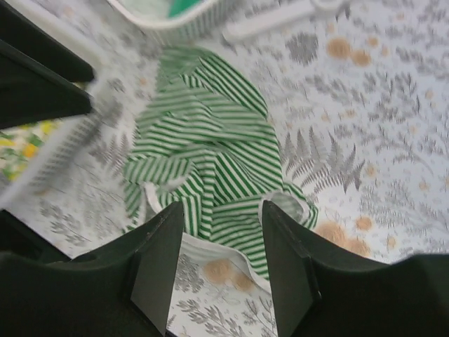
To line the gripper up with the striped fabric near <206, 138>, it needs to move 2.5 cm left.
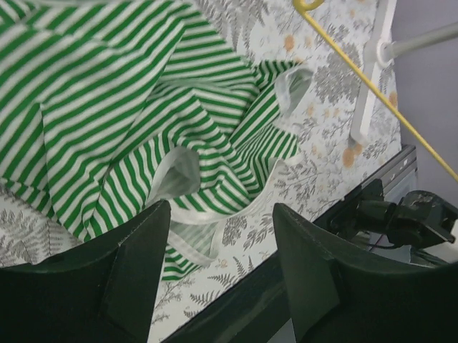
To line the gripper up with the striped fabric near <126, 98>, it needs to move 7.3 cm left.
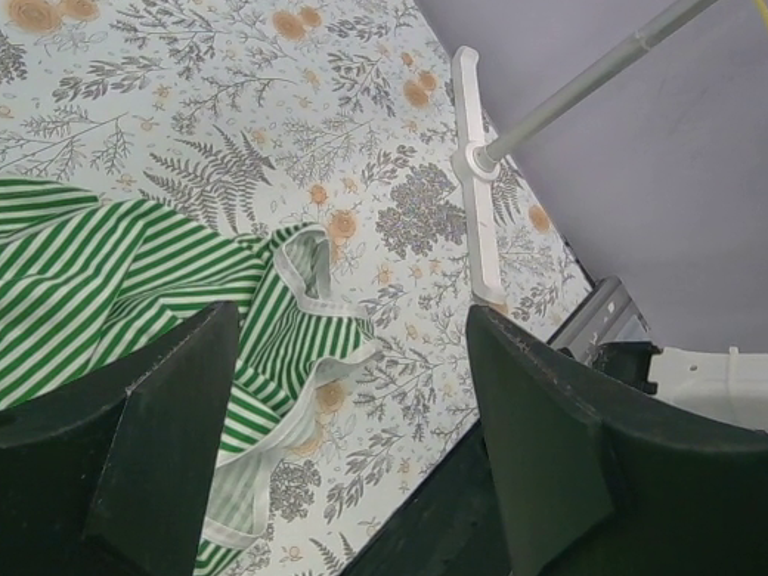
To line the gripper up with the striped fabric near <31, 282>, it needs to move 19.5 cm left.
